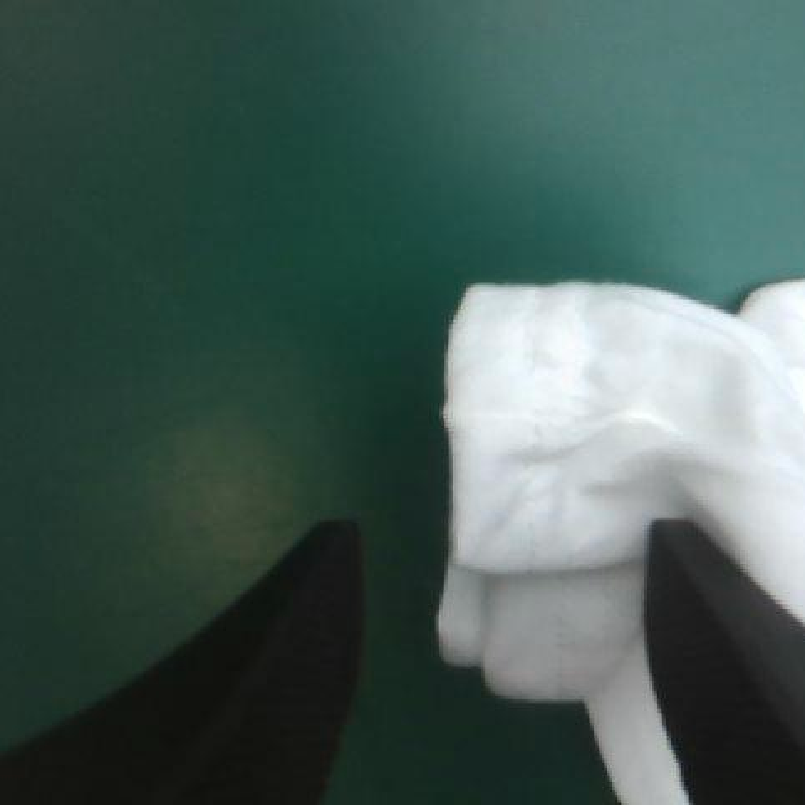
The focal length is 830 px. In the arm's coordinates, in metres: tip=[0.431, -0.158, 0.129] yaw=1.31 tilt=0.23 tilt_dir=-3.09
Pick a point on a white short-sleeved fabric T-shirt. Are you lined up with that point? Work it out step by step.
White short-sleeved fabric T-shirt: pixel (609, 487)
Where the gripper would land: (514, 563)
Offset right in the picture: about 0.014 m
Offset up in the picture: about 0.012 m
Picture right, in the arm's axes = (cos(yaw), sin(yaw)) = (cos(1.31), sin(1.31)) = (0.258, 0.966)
Picture up, in the arm's axes = (-sin(yaw), cos(yaw)) = (-0.966, 0.258)
Move = offset right * picture right + offset up * picture up = 0.014 * (0.258, 0.966) + 0.012 * (-0.966, 0.258) = (-0.008, 0.017) m
New position = tip + move = (0.431, -0.158) + (-0.008, 0.017) = (0.423, -0.141) m
Distance to move = sqrt((-0.008)^2 + 0.017^2) = 0.019 m
Lined up (within 0.02 m)? 0.019 < 0.02, so yes
